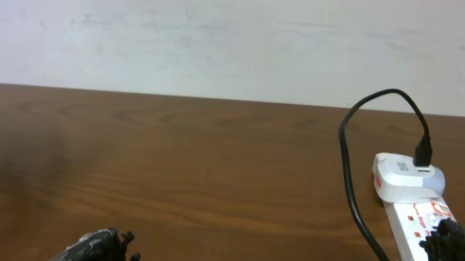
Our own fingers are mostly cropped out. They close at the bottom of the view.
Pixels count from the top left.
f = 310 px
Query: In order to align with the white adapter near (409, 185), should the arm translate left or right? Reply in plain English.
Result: The white adapter near (409, 185) is positioned to the gripper's right.
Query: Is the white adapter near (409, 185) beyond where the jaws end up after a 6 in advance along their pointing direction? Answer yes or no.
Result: Yes
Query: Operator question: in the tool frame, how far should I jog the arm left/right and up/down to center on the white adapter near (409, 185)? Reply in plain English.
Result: To center the white adapter near (409, 185) on the tool axis, the gripper moves 5.6 in to the right and 4.0 in down.
